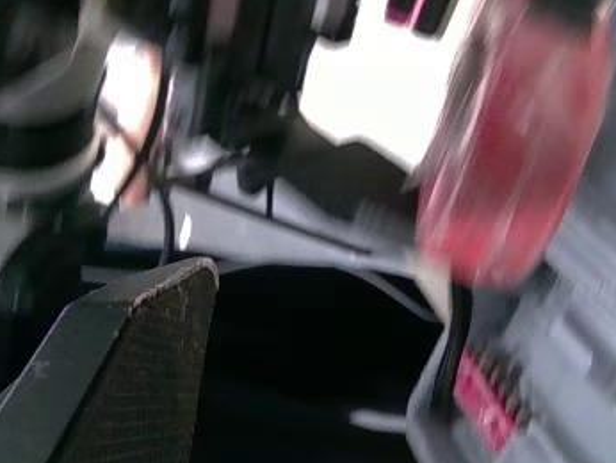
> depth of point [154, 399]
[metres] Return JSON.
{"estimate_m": 0.08}
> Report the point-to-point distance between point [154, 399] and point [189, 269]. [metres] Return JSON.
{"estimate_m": 0.02}
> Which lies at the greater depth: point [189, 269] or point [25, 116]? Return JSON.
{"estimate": "point [25, 116]"}
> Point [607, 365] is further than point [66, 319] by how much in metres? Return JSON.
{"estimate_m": 0.15}
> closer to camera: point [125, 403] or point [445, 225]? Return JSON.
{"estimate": "point [125, 403]"}
